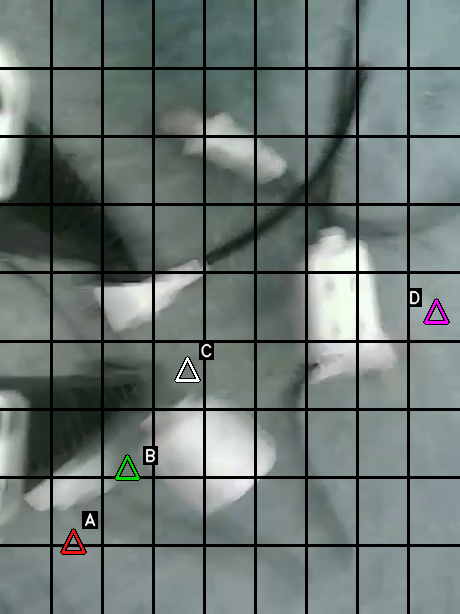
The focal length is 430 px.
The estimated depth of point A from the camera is 25 centimeters.
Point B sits 24 centimeters from the camera.
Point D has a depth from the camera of 23 centimeters.
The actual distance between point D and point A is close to 24 centimeters.
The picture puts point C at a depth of 23 centimeters.
